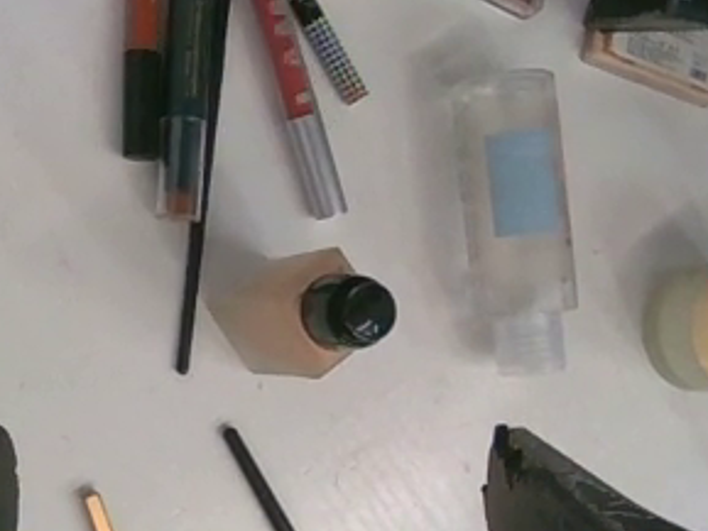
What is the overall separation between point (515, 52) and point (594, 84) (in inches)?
1.62

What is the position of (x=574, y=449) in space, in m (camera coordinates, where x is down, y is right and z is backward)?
(0.079, 0.093, -0.457)

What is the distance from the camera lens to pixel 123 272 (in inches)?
14.91

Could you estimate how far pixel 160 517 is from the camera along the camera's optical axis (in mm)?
378

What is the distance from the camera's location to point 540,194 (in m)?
0.409

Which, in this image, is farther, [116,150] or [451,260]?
[451,260]

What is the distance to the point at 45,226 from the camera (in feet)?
1.207

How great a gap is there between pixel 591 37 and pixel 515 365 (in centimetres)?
15.2

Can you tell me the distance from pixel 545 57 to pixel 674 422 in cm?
17.1

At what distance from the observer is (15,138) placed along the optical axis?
365 mm

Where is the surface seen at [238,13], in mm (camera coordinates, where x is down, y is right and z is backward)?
(-96, -45, -404)

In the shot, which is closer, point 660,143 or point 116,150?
point 116,150

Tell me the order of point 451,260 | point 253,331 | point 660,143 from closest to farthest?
point 253,331 < point 451,260 < point 660,143

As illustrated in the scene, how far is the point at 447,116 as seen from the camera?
1.446ft

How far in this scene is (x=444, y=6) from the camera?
0.444m

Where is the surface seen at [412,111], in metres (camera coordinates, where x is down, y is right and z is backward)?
(-0.062, 0.022, -0.434)

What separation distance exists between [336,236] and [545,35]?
132mm

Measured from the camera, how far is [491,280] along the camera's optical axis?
1.339ft

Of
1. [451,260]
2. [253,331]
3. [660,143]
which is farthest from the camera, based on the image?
[660,143]

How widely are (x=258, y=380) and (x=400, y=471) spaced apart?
71 millimetres

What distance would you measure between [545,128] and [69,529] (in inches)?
9.14

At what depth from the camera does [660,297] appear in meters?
0.474

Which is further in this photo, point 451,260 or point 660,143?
point 660,143
